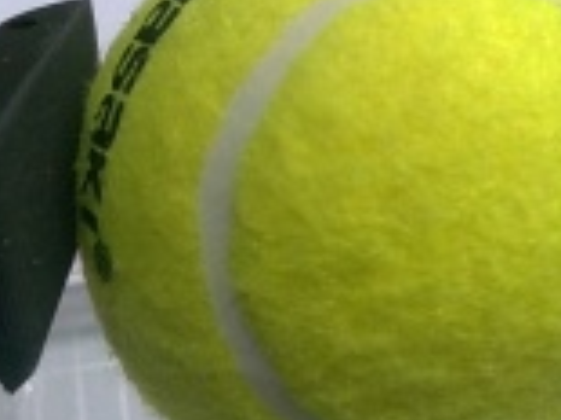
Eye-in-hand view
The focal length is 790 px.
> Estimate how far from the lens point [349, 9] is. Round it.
6 cm
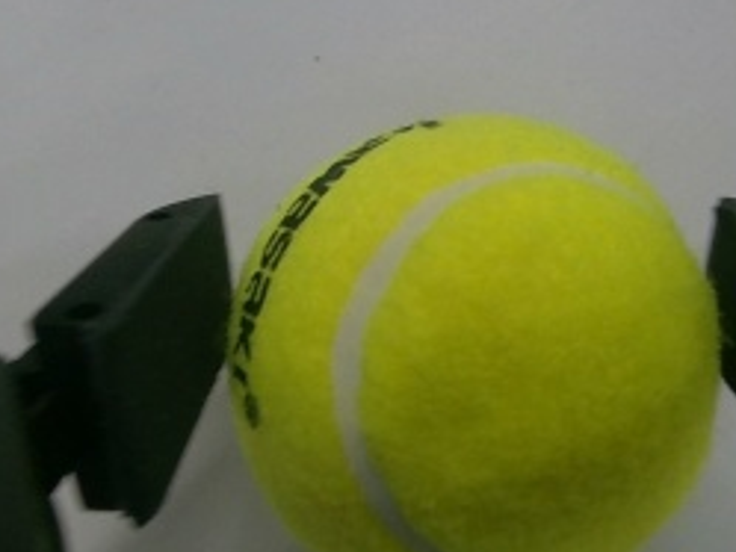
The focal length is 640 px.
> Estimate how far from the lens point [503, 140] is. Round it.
7 cm
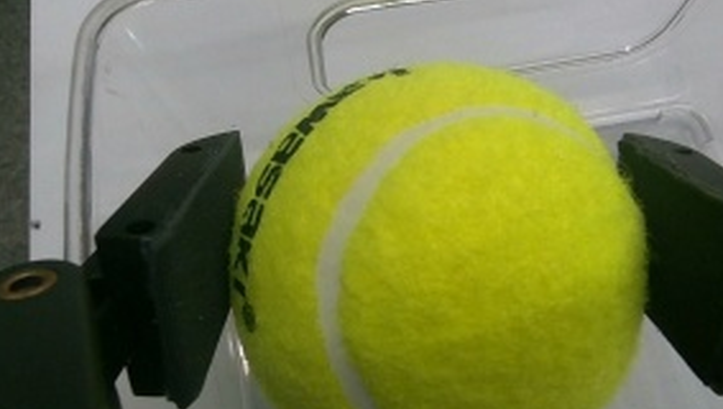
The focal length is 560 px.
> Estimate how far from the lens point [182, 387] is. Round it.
8 cm
